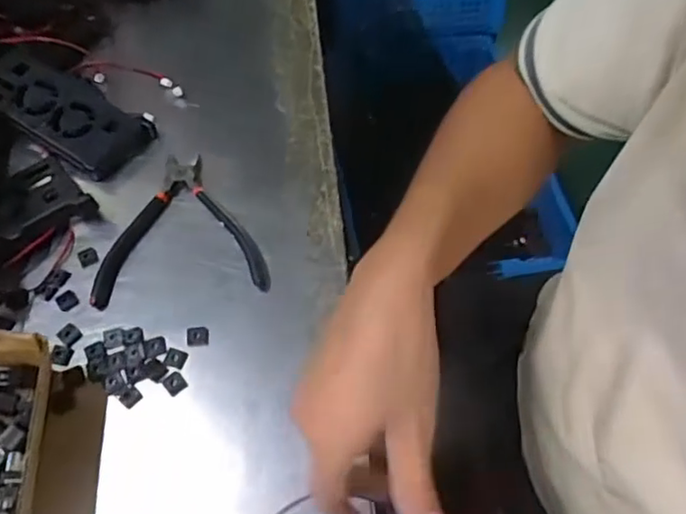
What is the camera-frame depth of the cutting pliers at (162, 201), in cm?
47.3
